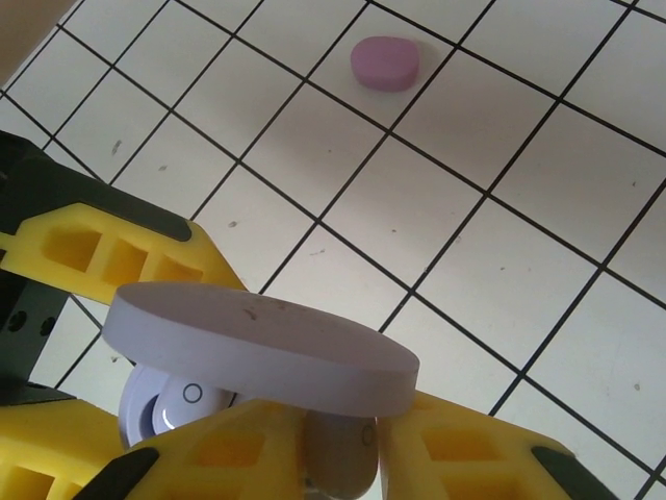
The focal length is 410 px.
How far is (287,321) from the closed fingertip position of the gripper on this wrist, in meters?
0.027

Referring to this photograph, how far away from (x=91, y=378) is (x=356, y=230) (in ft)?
0.898

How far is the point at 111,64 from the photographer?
0.444m

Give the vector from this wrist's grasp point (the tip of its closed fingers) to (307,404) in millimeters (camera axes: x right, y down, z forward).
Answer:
(-6, -13, -34)

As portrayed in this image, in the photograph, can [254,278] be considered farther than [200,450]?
Yes

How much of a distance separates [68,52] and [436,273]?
472 mm

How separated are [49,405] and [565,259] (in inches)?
12.76

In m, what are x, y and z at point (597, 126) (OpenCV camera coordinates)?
(0.212, -0.102, 0.325)

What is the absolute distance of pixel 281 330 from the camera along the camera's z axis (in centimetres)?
7.1

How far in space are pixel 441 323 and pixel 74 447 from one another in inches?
10.61

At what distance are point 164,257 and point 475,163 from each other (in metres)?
0.298

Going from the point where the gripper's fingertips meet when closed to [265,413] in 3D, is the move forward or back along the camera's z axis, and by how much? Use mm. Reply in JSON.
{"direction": "back", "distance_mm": 17}

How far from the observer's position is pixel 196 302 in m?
0.073

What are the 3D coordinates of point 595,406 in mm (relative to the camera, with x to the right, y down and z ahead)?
(184, 107, 285)

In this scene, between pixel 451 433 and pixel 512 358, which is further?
pixel 512 358

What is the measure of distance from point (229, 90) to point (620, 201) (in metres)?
0.357

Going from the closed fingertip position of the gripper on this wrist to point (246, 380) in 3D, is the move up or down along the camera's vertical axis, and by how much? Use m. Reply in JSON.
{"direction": "up", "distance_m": 0.016}

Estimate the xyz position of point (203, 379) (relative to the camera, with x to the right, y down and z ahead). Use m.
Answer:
(-0.019, 0.018, 0.059)

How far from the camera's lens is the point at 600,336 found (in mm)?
293

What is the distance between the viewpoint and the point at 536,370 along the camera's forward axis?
29.8 centimetres

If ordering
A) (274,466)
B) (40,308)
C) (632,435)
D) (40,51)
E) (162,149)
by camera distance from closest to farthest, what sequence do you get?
(274,466) < (40,308) < (632,435) < (162,149) < (40,51)

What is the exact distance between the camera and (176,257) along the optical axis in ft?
0.325

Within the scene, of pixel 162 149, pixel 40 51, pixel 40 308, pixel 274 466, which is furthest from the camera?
pixel 40 51

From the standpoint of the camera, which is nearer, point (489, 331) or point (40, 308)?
point (40, 308)

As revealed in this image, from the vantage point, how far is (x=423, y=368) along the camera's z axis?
1.030 ft

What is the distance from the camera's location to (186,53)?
0.425m

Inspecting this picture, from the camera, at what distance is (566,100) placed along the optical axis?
334 millimetres
